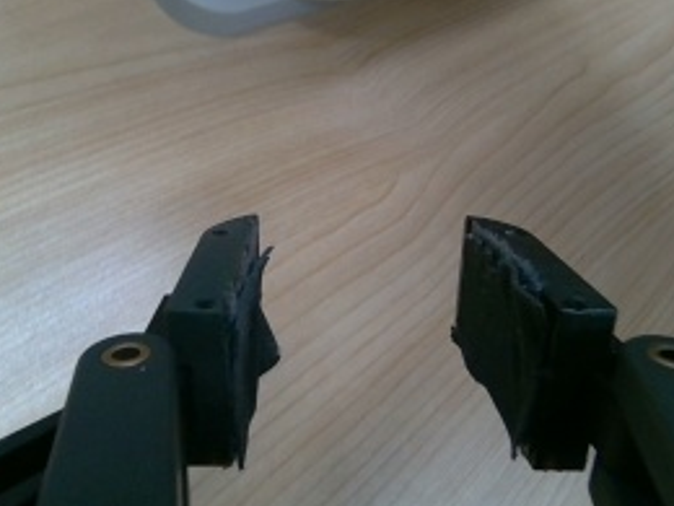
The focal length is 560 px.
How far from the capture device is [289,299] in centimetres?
17.7

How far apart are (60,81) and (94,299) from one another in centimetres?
7.3

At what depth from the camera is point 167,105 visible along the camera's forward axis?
0.185 meters

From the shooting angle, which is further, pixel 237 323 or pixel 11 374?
pixel 11 374

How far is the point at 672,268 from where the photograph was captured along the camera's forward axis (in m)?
0.269

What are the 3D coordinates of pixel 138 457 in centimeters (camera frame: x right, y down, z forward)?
(-2.0, 2.0, 5.5)

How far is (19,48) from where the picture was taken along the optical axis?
170 millimetres

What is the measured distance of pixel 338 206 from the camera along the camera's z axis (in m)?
0.200

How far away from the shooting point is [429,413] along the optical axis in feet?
0.601

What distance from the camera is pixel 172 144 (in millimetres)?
181

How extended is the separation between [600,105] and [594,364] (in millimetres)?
258

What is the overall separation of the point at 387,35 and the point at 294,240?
0.378 feet

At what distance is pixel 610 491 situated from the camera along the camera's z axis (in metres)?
0.075

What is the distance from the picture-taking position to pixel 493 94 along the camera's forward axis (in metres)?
0.263

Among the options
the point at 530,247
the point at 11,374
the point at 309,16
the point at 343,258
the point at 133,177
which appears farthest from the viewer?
the point at 309,16

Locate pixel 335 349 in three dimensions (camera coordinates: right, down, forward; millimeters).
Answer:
(-1, 30, 178)

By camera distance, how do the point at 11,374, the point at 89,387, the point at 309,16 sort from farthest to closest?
the point at 309,16 > the point at 11,374 > the point at 89,387

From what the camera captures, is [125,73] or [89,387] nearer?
[89,387]

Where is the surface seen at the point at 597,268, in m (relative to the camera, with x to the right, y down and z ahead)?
(0.111, 0.007, 0.246)

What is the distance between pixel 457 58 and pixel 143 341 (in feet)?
0.751

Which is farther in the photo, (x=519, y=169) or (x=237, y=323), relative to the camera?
(x=519, y=169)

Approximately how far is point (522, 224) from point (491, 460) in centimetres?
9.7

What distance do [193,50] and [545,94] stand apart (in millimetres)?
173
